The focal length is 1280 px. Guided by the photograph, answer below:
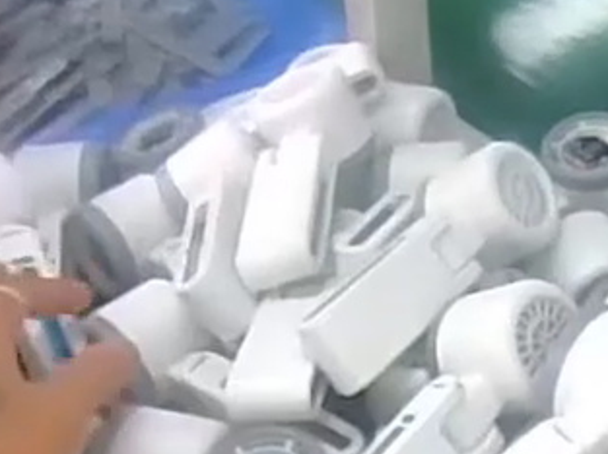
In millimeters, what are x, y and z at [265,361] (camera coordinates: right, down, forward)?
(-17, 61, 576)

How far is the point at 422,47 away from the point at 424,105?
3.21 inches

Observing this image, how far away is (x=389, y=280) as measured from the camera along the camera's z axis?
57.2cm

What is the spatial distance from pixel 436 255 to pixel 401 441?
0.107 meters

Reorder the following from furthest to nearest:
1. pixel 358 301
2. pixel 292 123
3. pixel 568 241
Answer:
pixel 292 123, pixel 568 241, pixel 358 301

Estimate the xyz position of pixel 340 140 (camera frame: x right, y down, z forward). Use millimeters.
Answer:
(20, -46, 689)

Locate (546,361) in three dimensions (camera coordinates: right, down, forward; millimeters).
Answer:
(103, 57, 534)

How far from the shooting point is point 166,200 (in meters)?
0.698

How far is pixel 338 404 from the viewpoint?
1.884ft

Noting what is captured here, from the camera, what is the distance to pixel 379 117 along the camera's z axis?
0.726 m

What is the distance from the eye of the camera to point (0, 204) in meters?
0.678

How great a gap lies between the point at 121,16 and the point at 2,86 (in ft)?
0.351

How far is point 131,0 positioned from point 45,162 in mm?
264

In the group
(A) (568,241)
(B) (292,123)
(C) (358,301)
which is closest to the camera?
(C) (358,301)

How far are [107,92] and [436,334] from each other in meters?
0.384

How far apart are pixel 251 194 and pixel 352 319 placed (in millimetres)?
114

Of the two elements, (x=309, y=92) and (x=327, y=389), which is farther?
(x=309, y=92)

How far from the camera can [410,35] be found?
0.805m

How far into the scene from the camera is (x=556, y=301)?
0.543 m

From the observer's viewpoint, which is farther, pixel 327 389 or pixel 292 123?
pixel 292 123

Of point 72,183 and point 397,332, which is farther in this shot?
point 72,183

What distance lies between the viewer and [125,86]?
2.862 feet

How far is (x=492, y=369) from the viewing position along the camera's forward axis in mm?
545
